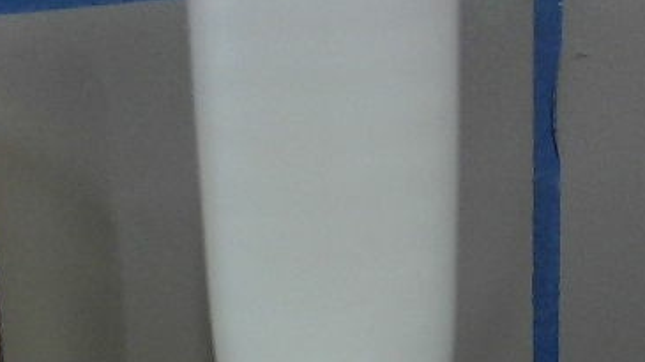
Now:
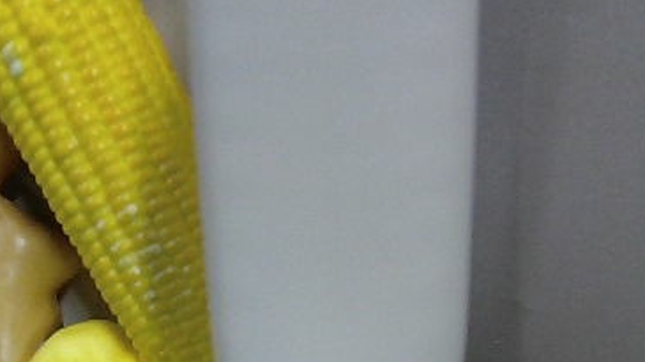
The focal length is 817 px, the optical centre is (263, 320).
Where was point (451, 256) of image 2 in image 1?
moved
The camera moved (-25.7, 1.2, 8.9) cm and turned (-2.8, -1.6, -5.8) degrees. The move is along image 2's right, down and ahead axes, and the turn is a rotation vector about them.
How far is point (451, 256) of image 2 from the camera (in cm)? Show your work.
Match in image 1: it moved, so can't triangulate
Depth by eye ≈ 11.4 cm
